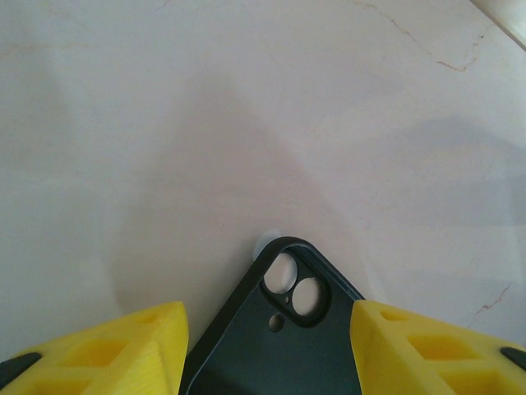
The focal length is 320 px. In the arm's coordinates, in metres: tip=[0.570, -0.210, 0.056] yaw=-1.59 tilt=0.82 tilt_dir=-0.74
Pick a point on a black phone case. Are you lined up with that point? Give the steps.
Black phone case: at (240, 357)
Going straight down, the gripper lands at: (229, 304)
Offset right in the image ≈ 0.007 m
Offset up in the image ≈ -0.021 m
Image right, in the arm's axes = (cos(yaw), sin(yaw)) = (cos(-1.59), sin(-1.59)) = (-0.019, -1.000)
Image up, in the arm's axes = (-sin(yaw), cos(yaw)) = (1.000, -0.019)
Move = offset right * image right + offset up * image up = 0.007 * (-0.019, -1.000) + (-0.021) * (1.000, -0.019) = (-0.021, -0.007) m
Target = tip + move = (0.570, -0.210) + (-0.021, -0.007) = (0.549, -0.217) m
Distance to move = sqrt((-0.021)^2 + (-0.007)^2) = 0.022 m
Lined up (within 0.02 m)? 0.022 >= 0.02, so no
